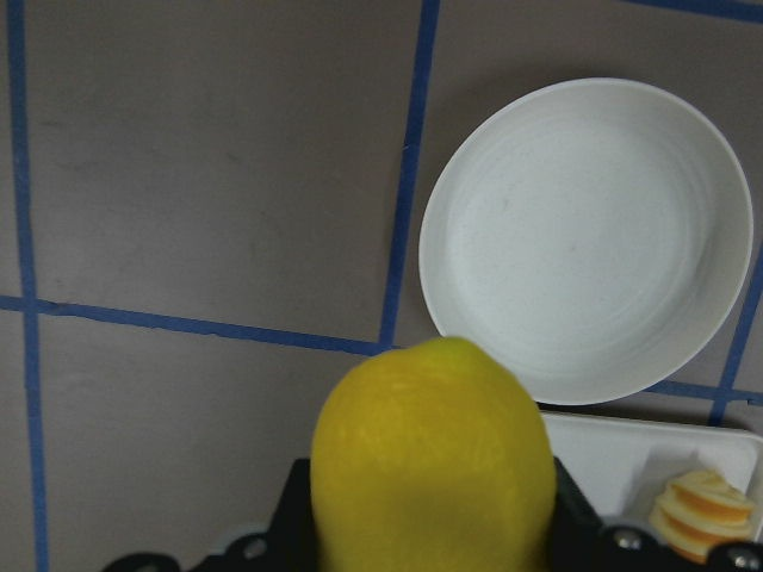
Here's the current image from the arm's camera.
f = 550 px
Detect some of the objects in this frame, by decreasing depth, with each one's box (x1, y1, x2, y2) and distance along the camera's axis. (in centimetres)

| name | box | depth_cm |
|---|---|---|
| white tray | [542, 412, 763, 539] | 39.2 |
| orange and white pastry | [649, 470, 755, 564] | 36.6 |
| white bowl | [420, 79, 752, 405] | 34.8 |

